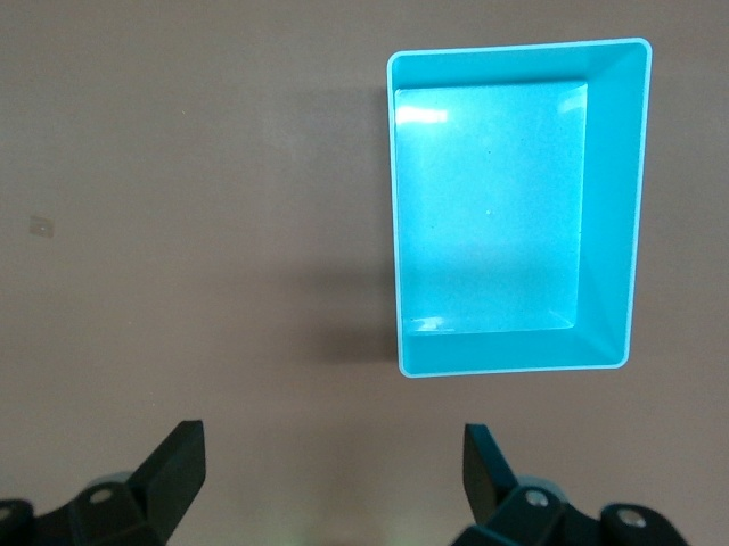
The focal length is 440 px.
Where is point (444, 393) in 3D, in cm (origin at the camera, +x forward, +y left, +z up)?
(57.3, -10.1, -15.4)

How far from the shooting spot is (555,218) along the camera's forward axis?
52.7 cm

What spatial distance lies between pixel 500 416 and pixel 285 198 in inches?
15.49

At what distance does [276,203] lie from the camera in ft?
1.73

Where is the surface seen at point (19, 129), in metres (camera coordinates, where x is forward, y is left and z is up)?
(0.512, 0.408, 0.171)

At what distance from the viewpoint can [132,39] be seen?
0.49 metres

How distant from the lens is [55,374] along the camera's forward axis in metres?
0.57

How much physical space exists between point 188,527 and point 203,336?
0.29m

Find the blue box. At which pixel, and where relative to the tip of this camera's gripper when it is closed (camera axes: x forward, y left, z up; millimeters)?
(514, 204), offset (360, -186, 144)

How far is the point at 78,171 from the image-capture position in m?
0.52

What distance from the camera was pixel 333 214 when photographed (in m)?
0.53

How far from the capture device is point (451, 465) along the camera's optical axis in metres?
0.59

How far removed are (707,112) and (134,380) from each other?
77.0cm

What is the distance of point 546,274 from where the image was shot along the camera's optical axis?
0.54 meters

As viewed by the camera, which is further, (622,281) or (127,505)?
(622,281)

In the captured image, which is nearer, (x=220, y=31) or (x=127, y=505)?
(x=127, y=505)

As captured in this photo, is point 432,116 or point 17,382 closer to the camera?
point 432,116

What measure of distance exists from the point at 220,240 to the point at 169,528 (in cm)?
44.6
